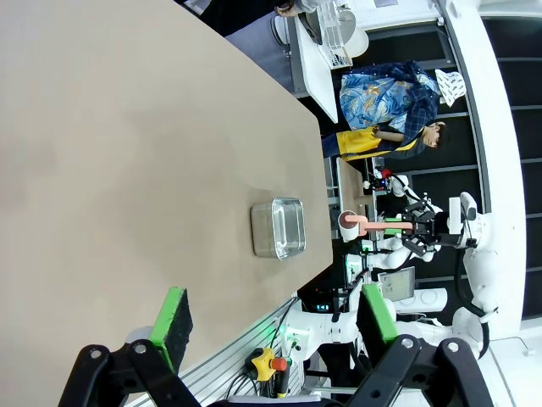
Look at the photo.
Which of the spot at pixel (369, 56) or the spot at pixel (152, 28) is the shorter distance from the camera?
The spot at pixel (152, 28), it seems.
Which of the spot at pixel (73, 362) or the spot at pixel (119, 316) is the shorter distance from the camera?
The spot at pixel (73, 362), it seems.
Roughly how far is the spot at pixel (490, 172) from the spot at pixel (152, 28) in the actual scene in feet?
I'd say 15.1 feet.
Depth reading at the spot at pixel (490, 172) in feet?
Around 11.7 feet.
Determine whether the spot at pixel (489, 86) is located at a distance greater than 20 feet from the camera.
Nope.
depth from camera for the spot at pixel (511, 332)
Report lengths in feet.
It's roughly 10.4 feet from the lens.
